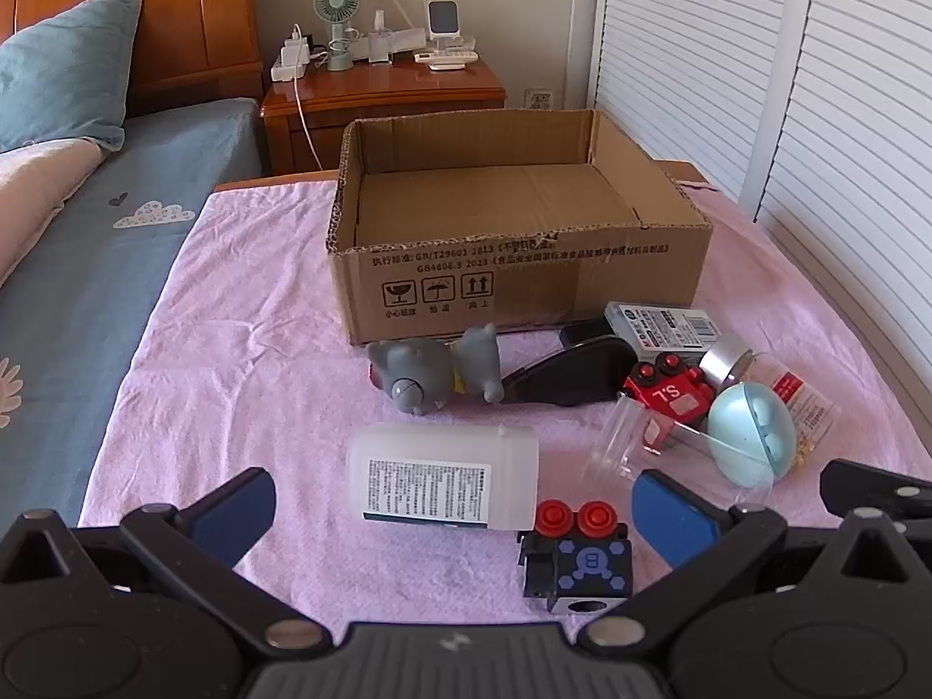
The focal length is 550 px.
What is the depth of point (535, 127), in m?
0.515
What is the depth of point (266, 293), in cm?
40.8
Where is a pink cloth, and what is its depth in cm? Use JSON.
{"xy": [241, 380], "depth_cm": 34.0}
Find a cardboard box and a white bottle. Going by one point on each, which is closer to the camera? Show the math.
Cardboard box: pixel (520, 262), depth ≈ 32.9 cm
White bottle: pixel (443, 475), depth ≈ 22.2 cm
Compare the depths: 22.2 < 32.9
Answer: white bottle
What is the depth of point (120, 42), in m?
0.842
